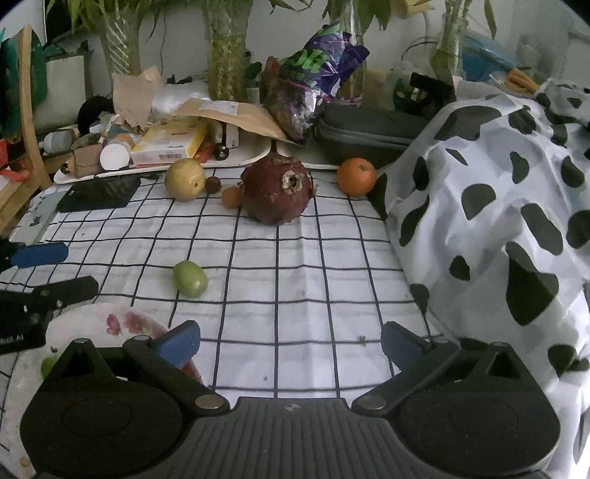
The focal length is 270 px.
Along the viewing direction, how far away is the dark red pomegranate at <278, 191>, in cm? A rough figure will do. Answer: 26
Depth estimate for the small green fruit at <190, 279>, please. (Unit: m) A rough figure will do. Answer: 0.23
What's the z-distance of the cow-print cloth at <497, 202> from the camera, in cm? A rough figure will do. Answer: 23
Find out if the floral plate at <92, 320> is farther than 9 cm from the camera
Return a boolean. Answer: True
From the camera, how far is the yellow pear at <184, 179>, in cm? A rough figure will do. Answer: 30
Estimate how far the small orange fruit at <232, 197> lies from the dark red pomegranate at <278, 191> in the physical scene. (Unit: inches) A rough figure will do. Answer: 3
